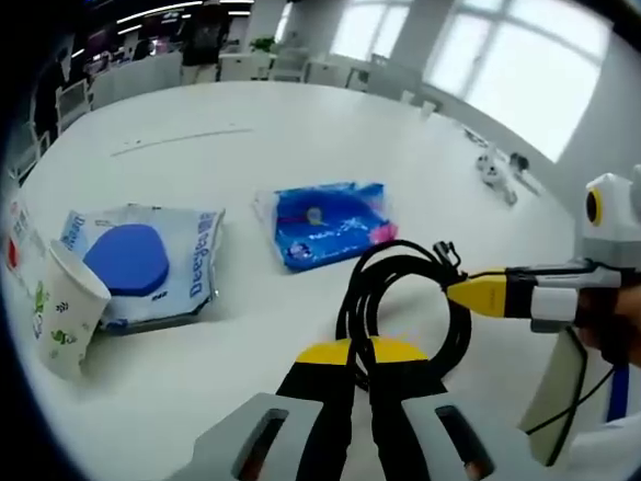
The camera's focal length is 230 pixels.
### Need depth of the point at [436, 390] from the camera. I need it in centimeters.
5.8 cm

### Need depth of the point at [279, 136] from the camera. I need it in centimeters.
39.0 cm

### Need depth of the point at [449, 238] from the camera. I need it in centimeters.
28.0 cm

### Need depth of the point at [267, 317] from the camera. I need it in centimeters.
16.7 cm

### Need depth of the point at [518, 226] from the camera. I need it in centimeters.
37.6 cm

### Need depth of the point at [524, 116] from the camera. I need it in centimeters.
118.4 cm

